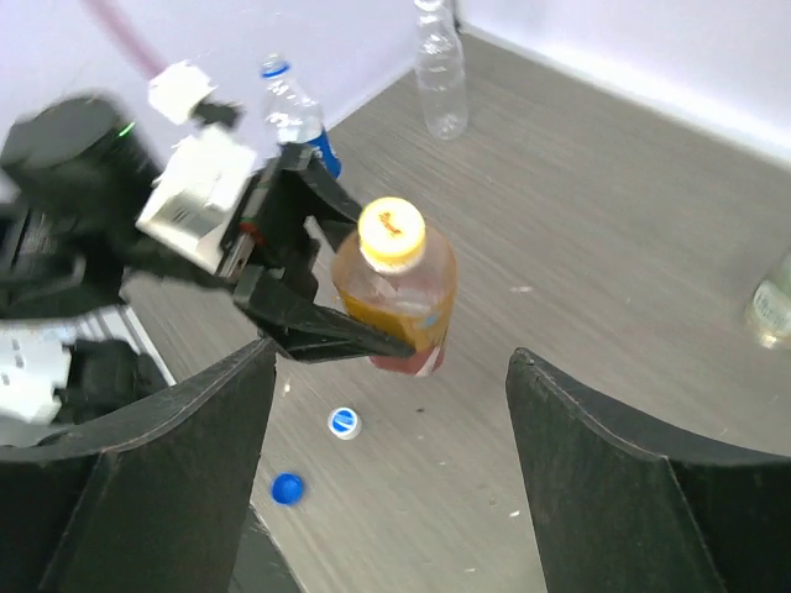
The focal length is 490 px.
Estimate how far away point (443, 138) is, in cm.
70.7
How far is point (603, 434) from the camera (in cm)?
8.0
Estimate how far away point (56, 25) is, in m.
0.532
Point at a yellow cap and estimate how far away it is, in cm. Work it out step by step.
Position in the image: (391, 227)
Edges: (391, 197), (391, 266)
Apparent size = 266 − 197 = 69 px
Real size ≈ 3.3 cm
Depth = focal length × real size / apparent size = 490 × 3.3 / 69 = 23.4 cm
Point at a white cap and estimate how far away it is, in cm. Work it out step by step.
Position in the image: (344, 423)
Edges: (333, 412), (356, 435)
Apparent size = √((356 − 333)² + (435 − 412)²) = 33 px
Real size ≈ 3.5 cm
Depth = focal length × real size / apparent size = 490 × 3.5 / 33 = 52.0 cm
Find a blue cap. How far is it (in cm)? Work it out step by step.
Position in the image: (287, 487)
Edges: (271, 489), (303, 489)
Apparent size = 303 − 271 = 32 px
Real size ≈ 3.3 cm
Depth = focal length × real size / apparent size = 490 × 3.3 / 32 = 50.5 cm
